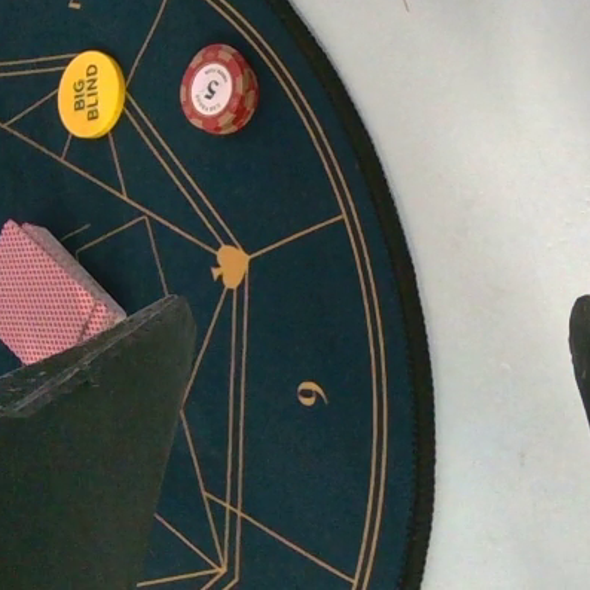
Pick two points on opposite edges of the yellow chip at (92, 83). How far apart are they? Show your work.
Real size: about 5.0 cm
Edge pixels: (92, 51), (92, 137)
Size in pixels = 137 - 51 = 86 px
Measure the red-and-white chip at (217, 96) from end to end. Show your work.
Real size: about 4.2 cm
Edge pixels: (201, 129), (238, 53)
Size in pixels = sqrt((238 - 201)^2 + (129 - 53)^2) = 85 px
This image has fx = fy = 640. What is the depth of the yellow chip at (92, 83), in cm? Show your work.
Distance from the camera = focal length * real size / size in pixels = 640 * 5.0 / 86 = 37.2 cm
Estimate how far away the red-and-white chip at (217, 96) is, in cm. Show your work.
Distance from the camera = focal length * real size / size in pixels = 640 * 4.2 / 85 = 31.6 cm
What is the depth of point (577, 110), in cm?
26.1
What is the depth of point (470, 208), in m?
0.279
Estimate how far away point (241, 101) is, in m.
0.313
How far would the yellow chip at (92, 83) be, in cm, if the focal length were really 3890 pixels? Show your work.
Distance from the camera = focal length * real size / size in pixels = 3890 * 5.0 / 86 = 226.2 cm
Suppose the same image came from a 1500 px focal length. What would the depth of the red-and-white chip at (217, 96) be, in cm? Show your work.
Distance from the camera = focal length * real size / size in pixels = 1500 * 4.2 / 85 = 74.1 cm
